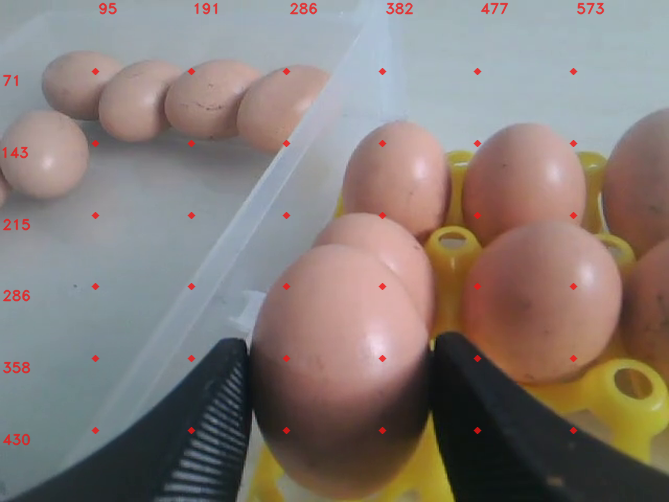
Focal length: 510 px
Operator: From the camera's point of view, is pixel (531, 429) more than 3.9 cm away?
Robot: yes
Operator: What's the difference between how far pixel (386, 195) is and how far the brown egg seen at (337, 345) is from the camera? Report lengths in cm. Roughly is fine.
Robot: approx. 8 cm
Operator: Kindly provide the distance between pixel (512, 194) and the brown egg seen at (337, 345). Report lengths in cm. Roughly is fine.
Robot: approx. 10 cm
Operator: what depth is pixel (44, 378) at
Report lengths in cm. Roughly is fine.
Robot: approx. 22 cm
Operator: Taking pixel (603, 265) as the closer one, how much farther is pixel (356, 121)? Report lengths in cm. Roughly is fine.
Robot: approx. 11 cm
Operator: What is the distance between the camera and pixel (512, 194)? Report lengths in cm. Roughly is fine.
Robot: approx. 17 cm
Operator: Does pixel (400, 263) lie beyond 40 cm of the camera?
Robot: no
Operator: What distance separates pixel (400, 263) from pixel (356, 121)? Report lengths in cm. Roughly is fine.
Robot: approx. 12 cm
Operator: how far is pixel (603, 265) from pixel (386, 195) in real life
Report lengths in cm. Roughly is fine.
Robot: approx. 7 cm
